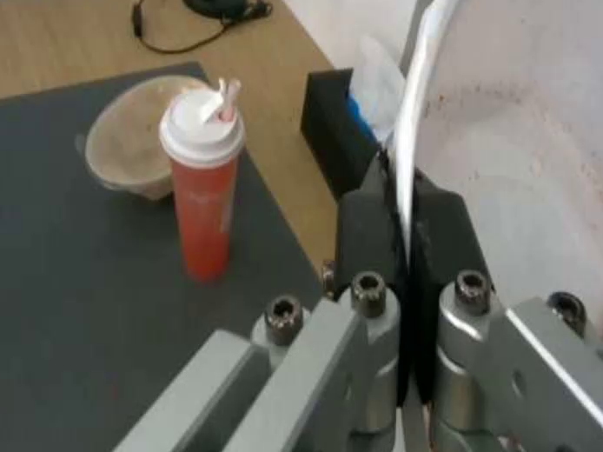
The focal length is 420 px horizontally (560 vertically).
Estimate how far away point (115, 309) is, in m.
0.526
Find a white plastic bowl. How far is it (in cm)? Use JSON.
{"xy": [599, 124], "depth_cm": 20.8}
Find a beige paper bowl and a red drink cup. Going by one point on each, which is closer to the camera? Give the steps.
Beige paper bowl: pixel (124, 145), depth ≈ 62.6 cm
Red drink cup: pixel (201, 188), depth ≈ 47.2 cm
Comparison: 47.2 < 62.6
Closer to the camera: red drink cup
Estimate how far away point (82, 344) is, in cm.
49.3
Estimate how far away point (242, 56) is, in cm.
89.8
